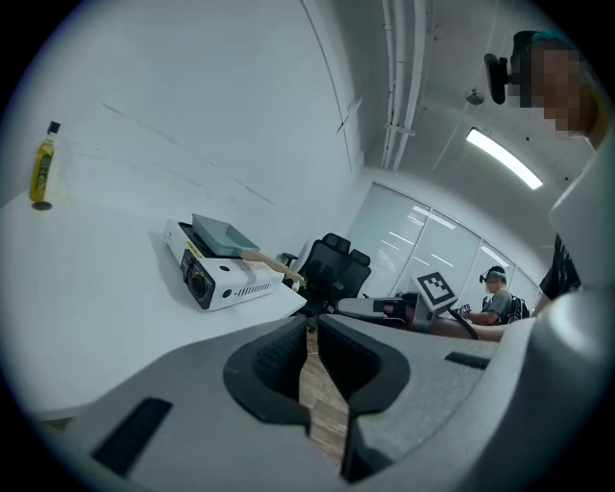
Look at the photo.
distance point <262, 170> and point <381, 223>
(in m) Answer in JSON. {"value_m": 2.13}
what depth is point <282, 184> at
(in m) Answer in JSON. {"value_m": 1.02}
Point <262, 170> and point <401, 195>: how much farther off is the second one? (in m) Answer in JSON. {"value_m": 1.41}
Say how far point <401, 195> is from point <404, 276>. (in m) Answer in JSON. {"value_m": 1.38}
Can you tell how far point <274, 202> is from the camera? (in m) Answer in JSON. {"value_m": 1.03}
Let me know the depth of point <381, 223>. (in m) Answer in JSON. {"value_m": 2.30}
Point <390, 283> is how far from the camera? (in m) Answer in JSON. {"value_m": 2.16}
Along the viewing direction, how far away is point <404, 276>? (in m) Answer in JSON. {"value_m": 2.09}
